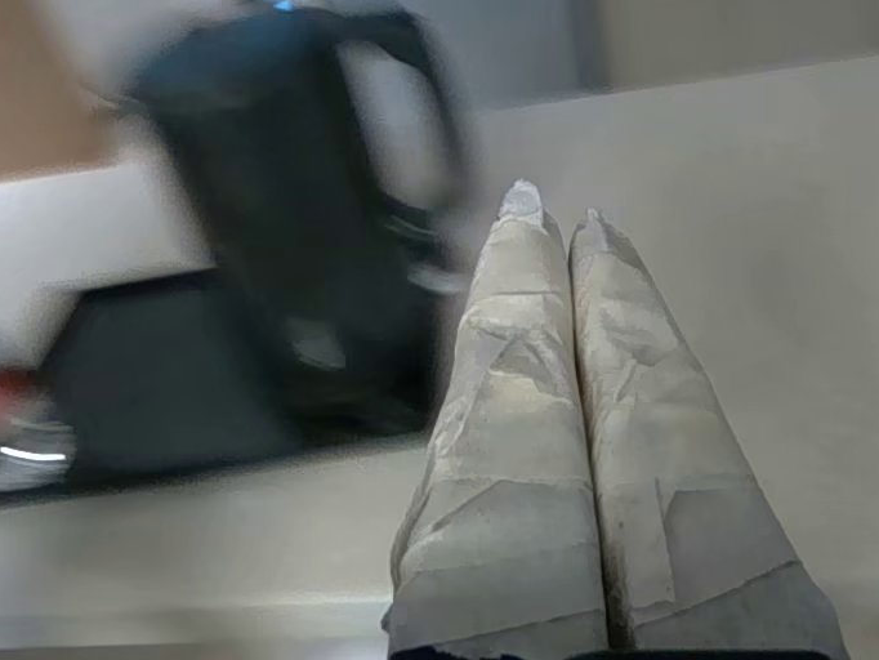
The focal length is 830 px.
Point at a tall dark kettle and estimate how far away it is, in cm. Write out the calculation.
Location: (326, 249)
Opposite edges: (252, 15), (427, 368)
Size in the image = √((427 - 252)² + (368 - 15)²) = 394 px
Physical size ≈ 25.0 cm
Distance from the camera = focal length · physical size / size in the image = 830 · 25.0 / 394 = 52.7 cm
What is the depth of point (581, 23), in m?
1.838
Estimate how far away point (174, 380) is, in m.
0.643
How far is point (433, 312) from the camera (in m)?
0.589
